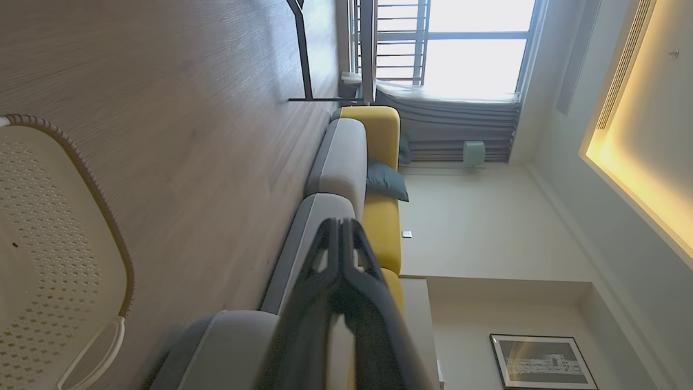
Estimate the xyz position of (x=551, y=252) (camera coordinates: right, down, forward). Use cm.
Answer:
(163.7, 46.1, 267.2)

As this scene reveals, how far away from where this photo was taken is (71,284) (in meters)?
0.468

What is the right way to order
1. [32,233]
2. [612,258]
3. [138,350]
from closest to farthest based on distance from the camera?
1. [32,233]
2. [138,350]
3. [612,258]

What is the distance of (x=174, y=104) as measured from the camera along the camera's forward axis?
0.817m

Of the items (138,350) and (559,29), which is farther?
(559,29)

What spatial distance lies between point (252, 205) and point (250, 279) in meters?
0.283

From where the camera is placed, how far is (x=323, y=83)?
8.651 feet

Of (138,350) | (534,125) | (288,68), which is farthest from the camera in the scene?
(534,125)

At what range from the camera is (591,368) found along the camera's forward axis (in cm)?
216.9

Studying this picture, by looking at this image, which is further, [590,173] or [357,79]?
[357,79]

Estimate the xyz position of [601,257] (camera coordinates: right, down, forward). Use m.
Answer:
(1.963, 0.482, 2.545)

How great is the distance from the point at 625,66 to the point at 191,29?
2.909 meters

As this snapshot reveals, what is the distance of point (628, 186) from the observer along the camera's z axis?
2384 millimetres

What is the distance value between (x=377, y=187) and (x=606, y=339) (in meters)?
1.933

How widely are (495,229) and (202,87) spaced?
269.8 cm

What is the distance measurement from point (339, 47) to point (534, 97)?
206.8 centimetres

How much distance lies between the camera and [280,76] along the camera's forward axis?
1.611 metres

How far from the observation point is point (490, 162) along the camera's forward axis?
3846mm

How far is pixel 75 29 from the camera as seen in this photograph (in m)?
0.543

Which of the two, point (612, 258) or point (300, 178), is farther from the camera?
point (612, 258)

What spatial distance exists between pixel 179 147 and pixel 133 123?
6.30 inches

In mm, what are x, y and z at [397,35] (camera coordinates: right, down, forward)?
(534, -1713, 3540)

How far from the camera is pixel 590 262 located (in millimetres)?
2574
